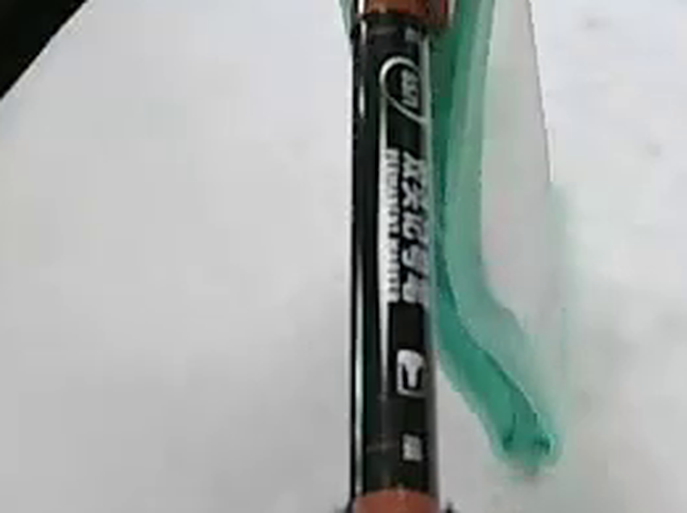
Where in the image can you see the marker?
[393, 259]

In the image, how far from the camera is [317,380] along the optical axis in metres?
0.43

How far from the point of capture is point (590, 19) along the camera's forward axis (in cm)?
45.6

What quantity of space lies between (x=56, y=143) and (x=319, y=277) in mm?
173

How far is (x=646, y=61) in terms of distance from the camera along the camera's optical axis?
0.43 m

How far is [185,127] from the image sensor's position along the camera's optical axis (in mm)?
525

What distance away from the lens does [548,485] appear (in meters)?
0.37

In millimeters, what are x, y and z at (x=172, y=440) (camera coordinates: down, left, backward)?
(69, 63, -446)

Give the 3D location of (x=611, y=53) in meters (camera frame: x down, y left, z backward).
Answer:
(-0.076, -0.101, -0.443)

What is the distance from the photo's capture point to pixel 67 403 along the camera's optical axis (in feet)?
1.57

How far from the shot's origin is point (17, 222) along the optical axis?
544mm

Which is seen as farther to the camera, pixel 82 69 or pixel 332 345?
pixel 82 69

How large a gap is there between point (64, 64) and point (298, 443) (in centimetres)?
25.7

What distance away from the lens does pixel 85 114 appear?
56.0 centimetres

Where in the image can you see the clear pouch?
(519, 416)

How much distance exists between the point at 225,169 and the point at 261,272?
2.29 inches
